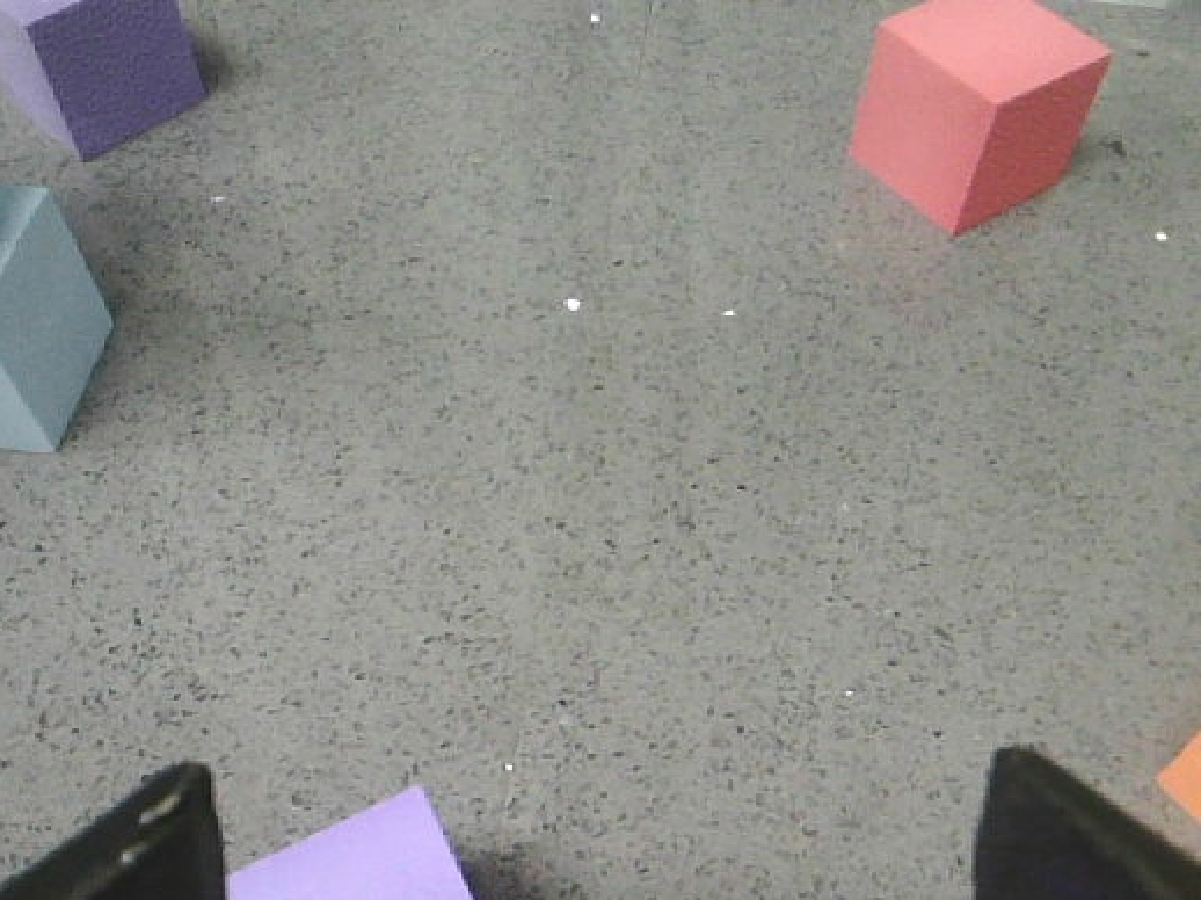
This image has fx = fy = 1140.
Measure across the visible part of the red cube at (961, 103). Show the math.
Actual size ≈ 8.6 cm
Endpoints: (872, 67), (1072, 149)
Apparent size = √((1072 - 872)² + (149 - 67)²) = 216 px
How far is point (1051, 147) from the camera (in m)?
0.444
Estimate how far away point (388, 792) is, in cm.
31.6
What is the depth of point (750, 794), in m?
0.318
